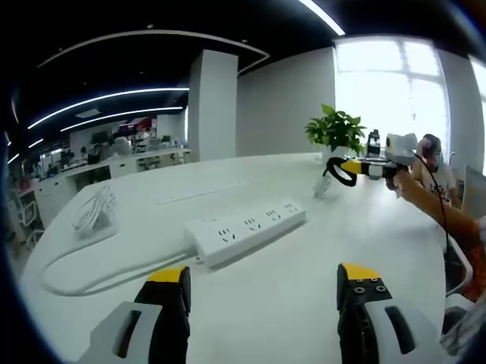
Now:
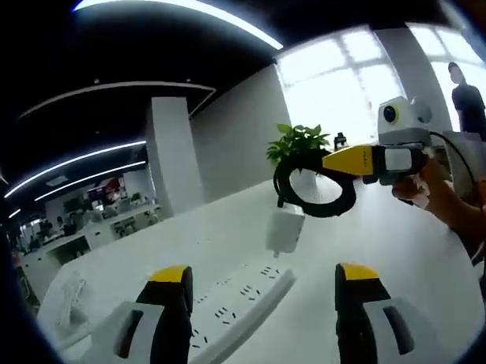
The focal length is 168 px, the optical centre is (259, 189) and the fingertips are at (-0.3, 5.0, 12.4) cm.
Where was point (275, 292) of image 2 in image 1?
[275, 230]
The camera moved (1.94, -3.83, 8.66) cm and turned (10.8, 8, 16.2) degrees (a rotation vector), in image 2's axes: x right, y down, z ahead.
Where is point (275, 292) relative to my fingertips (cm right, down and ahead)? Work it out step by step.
In image 1: (275, 230)
Lens distortion: too large to triangulate
Estimated depth ~ 19.0 cm
Right of the camera ~ 2.1 cm
Down from the camera ~ 13.6 cm
Offset = (right, down, depth) - fingertips = (2.1, 13.6, 19.0) - (-0.3, 5.0, 12.4) = (2.4, 8.6, 6.6) cm
Would the fingertips close on that exact spot? no
